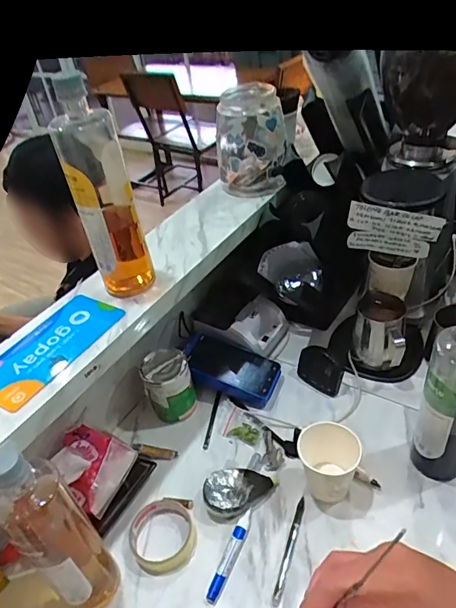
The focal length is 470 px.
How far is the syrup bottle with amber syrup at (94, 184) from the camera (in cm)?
57.3
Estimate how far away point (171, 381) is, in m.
0.724
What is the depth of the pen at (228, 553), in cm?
59.1
